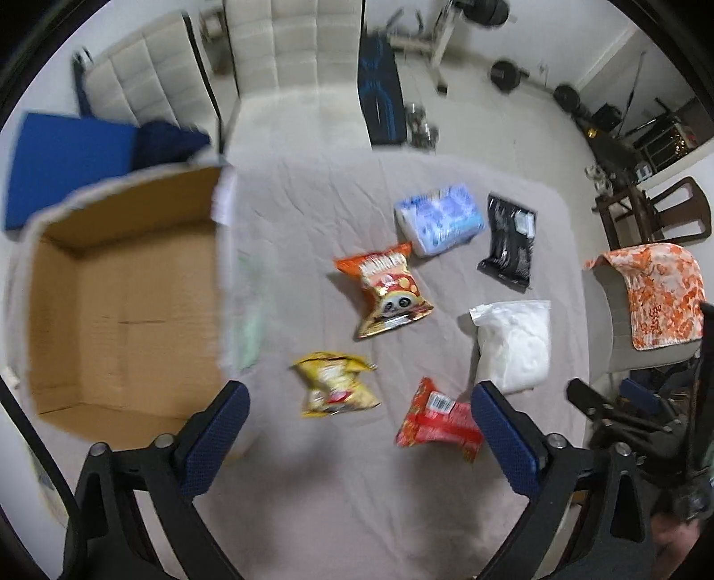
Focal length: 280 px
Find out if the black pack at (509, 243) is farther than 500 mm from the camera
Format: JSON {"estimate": false}
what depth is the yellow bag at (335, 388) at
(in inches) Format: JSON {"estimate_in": 11.3}
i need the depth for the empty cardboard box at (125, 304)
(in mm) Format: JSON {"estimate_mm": 275}
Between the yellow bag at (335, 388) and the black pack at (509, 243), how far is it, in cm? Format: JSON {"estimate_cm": 30.6}
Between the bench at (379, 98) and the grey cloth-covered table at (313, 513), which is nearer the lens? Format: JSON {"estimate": "grey cloth-covered table"}
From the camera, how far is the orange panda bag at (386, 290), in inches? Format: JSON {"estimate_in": 11.4}
